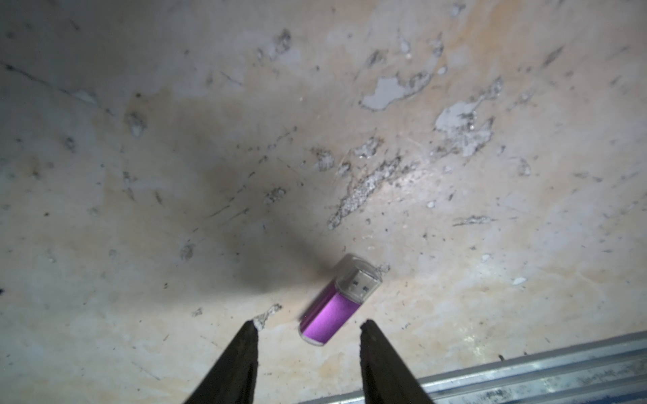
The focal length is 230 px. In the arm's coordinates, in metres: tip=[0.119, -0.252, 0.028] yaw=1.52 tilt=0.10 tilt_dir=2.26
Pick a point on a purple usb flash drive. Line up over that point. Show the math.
Purple usb flash drive: at (347, 292)
Where the gripper would land: (315, 294)
Gap right in the image ≈ 0.015 m
Gap up in the image ≈ 0.005 m
Image right, in the arm's axes = (cos(yaw), sin(yaw)) = (cos(1.52), sin(1.52)) = (0.051, 0.999)
Image up, in the arm's axes = (-sin(yaw), cos(yaw)) = (-0.999, 0.051)
Move = gap right × image right + gap up × image up = 0.015 × (0.051, 0.999) + 0.005 × (-0.999, 0.051) = (-0.004, 0.015) m
Goal = tip + move = (0.119, -0.252) + (-0.004, 0.015) = (0.115, -0.237) m
Distance to move = √((-0.004)² + 0.015²) = 0.016 m
Lined up to begin with (within 0.02 m)? 0.016 < 0.02, so yes
